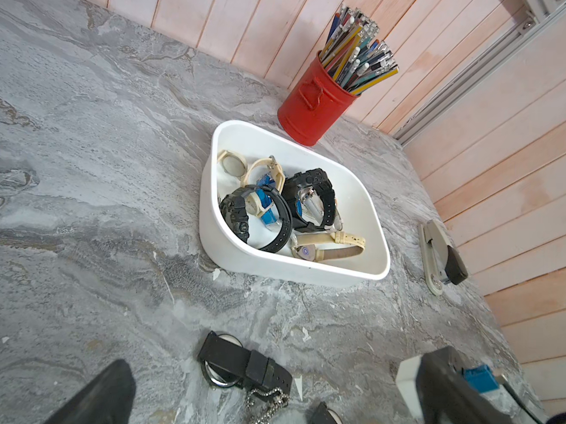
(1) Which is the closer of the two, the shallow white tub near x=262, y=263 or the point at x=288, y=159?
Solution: shallow white tub near x=262, y=263
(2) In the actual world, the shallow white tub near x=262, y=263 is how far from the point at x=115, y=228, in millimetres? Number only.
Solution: 135
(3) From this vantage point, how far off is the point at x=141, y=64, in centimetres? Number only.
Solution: 37.5
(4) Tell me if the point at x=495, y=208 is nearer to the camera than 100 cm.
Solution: yes
